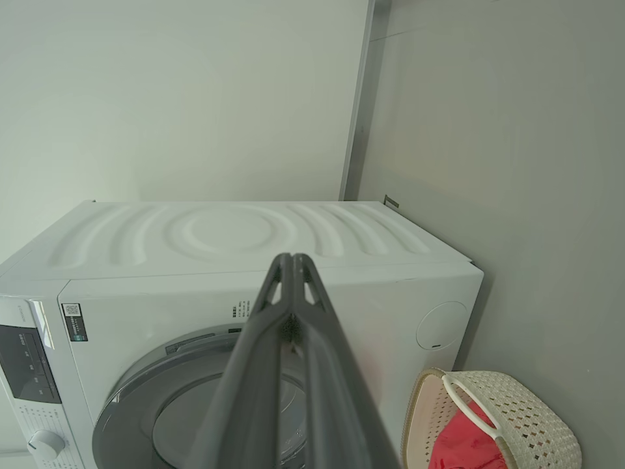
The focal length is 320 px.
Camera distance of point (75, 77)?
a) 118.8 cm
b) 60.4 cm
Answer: b)
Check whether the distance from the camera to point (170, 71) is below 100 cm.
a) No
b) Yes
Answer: b)
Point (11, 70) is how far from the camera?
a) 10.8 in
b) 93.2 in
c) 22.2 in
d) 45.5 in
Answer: c)
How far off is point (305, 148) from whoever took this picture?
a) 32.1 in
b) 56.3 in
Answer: a)
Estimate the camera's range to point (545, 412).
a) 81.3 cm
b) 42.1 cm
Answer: b)
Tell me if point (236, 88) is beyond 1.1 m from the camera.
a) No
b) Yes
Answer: a)
